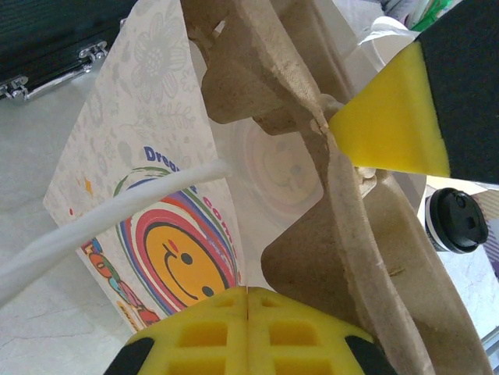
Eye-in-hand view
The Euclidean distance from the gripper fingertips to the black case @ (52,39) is 333 millimetres.
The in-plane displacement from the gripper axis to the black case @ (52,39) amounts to 189 millimetres left and 73 millimetres up.
